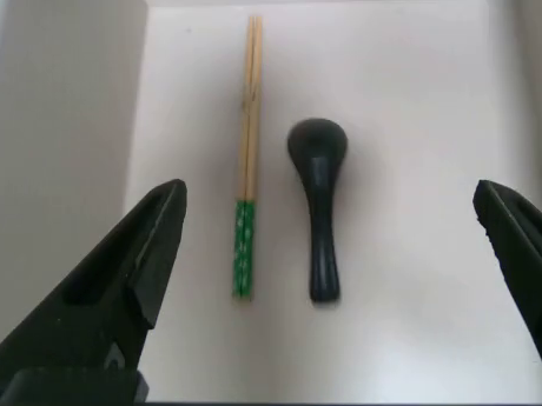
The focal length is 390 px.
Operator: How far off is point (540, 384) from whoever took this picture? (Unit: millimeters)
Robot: 250 mm
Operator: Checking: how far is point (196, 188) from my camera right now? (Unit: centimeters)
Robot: 30.9 cm
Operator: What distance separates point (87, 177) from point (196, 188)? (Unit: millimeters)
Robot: 75 mm
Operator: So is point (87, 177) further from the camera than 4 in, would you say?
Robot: yes
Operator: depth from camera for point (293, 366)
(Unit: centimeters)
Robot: 27.6 cm
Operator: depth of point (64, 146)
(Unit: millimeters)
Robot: 254 mm
